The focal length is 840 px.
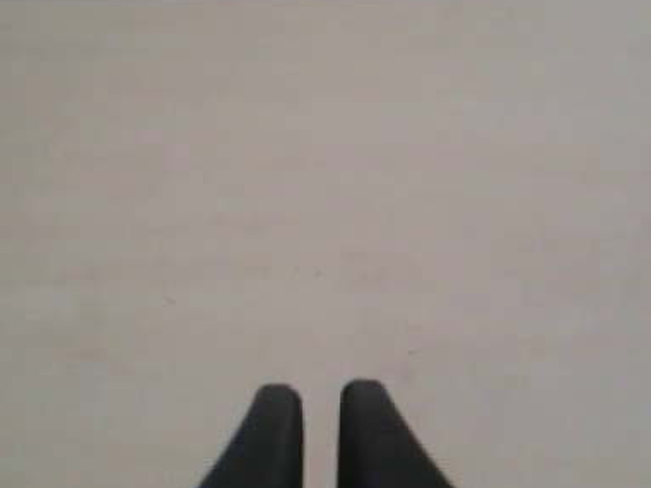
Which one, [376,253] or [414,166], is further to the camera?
[414,166]

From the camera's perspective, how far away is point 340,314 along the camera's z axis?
37.9 centimetres

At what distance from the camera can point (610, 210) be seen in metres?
0.430

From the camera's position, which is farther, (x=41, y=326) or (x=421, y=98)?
(x=421, y=98)

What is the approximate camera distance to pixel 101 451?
328 mm

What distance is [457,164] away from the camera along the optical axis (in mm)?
466

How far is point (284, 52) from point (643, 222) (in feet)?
0.908

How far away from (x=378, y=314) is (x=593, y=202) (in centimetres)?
13.9

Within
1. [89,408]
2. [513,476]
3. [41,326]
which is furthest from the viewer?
[41,326]

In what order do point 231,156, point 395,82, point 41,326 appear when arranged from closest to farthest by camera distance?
point 41,326, point 231,156, point 395,82

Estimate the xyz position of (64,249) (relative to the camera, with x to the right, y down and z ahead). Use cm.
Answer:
(-13.1, 0.3, 42.3)

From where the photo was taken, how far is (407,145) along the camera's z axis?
483 mm

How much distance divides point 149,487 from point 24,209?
0.653 ft

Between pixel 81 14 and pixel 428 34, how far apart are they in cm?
26.8

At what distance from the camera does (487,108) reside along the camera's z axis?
1.678 ft

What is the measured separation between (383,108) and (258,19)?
0.161 meters

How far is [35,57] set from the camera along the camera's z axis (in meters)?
0.593

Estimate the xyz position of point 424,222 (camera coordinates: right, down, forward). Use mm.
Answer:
(50, -11, 427)

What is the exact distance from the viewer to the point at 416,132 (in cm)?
49.4

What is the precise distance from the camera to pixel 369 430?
3.96 inches

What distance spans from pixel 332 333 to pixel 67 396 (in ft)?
0.372

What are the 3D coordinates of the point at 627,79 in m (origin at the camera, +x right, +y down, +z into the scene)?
(0.191, -0.104, 0.532)

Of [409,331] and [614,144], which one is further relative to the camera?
[614,144]
